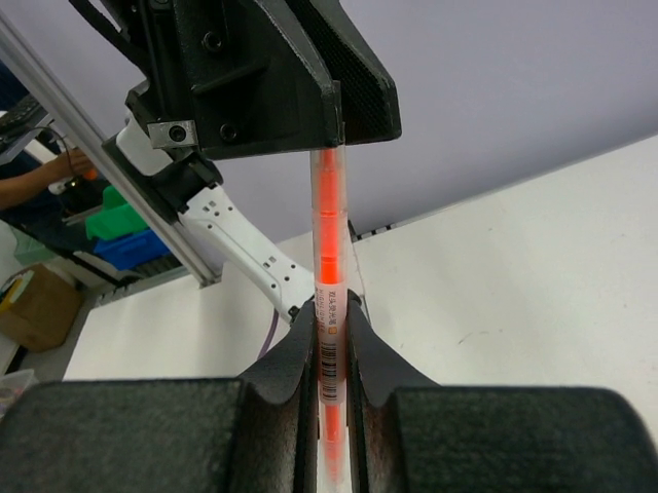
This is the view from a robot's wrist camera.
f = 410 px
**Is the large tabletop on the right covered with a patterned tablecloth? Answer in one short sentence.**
No, the tabletop is plain white.

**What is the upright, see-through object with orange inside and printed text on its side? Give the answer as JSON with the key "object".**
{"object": "pen or marker"}

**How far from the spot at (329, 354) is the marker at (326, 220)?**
4.1 centimeters

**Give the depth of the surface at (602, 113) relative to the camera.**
69.9 centimeters

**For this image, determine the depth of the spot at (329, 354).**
12.4 centimeters

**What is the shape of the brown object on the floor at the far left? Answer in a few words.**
Boxy, like a cube

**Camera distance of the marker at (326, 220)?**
11.4 centimeters

